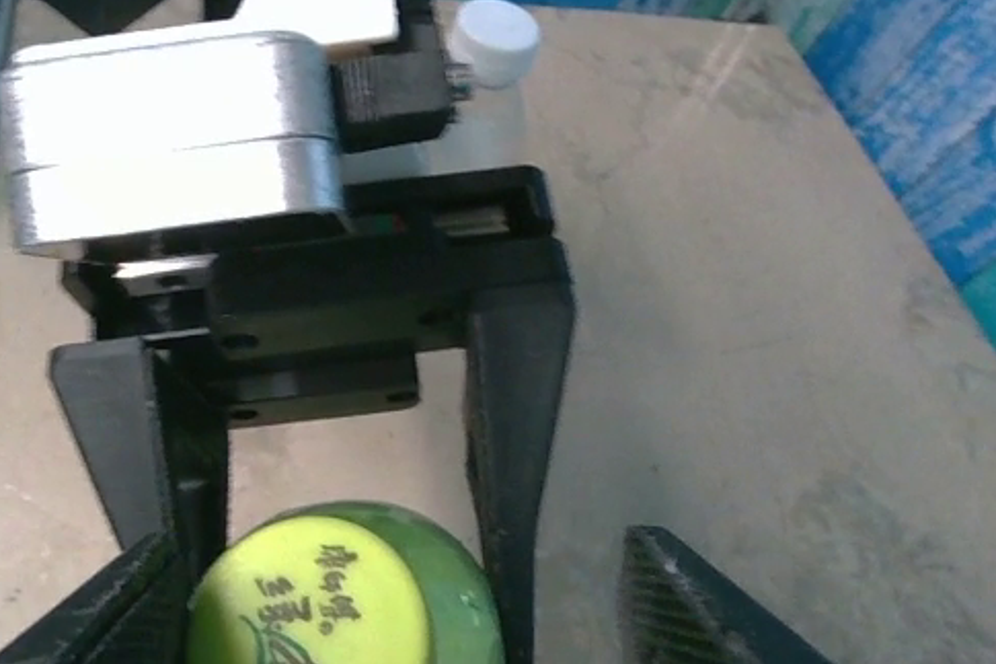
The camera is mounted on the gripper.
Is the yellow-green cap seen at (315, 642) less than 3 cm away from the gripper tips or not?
Yes
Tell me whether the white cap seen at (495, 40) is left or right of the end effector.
Pretty sure it's right.
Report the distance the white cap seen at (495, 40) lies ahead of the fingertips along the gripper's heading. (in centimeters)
30.2 cm from the fingertips.
